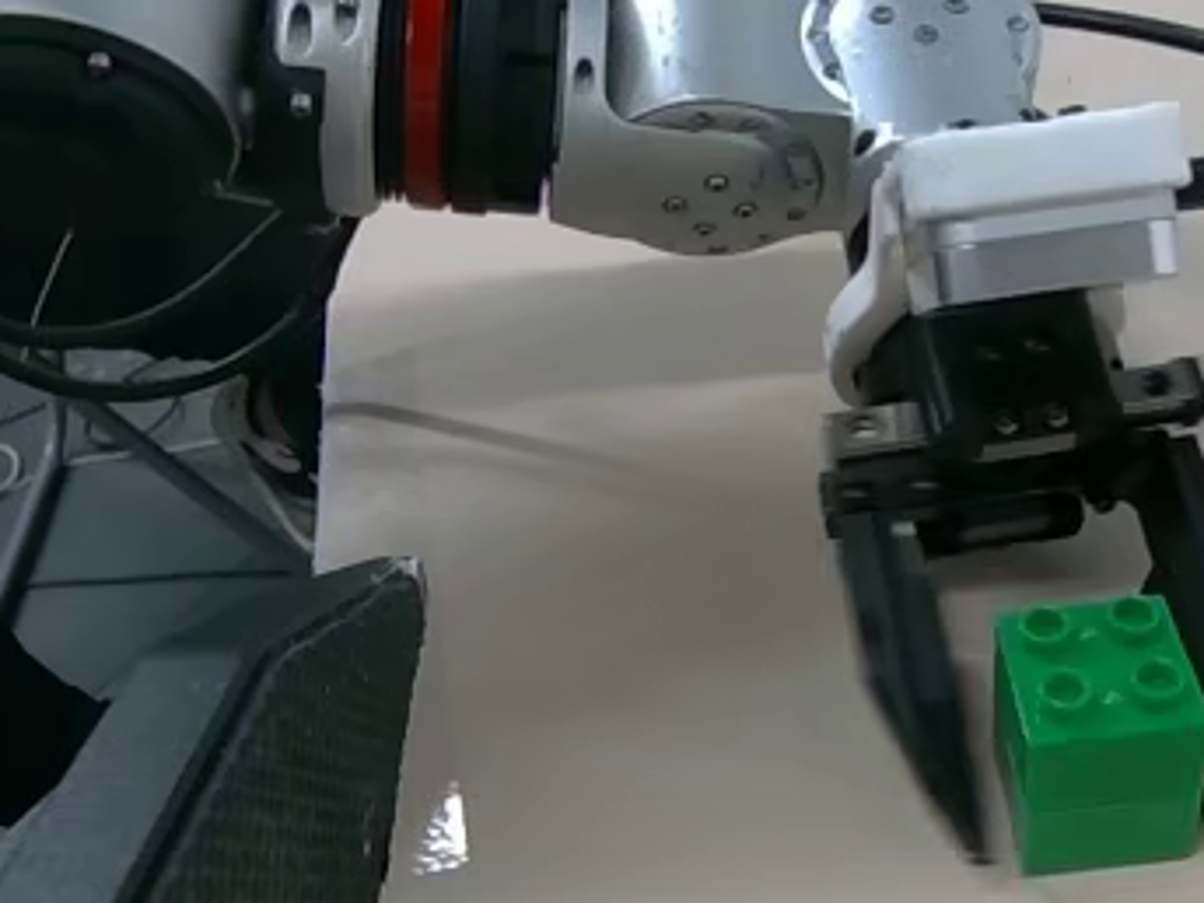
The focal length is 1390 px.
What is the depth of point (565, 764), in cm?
27.4
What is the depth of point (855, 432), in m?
0.283
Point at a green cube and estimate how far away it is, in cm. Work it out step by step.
Location: (1104, 712)
Edges: (1088, 608), (1118, 862)
Apparent size = √((1118 − 1088)² + (862 − 608)²) = 256 px
Real size ≈ 4.4 cm
Depth = focal length × real size ÷ apparent size = 1390 × 4.4 ÷ 256 = 23.9 cm
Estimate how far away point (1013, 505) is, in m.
0.286
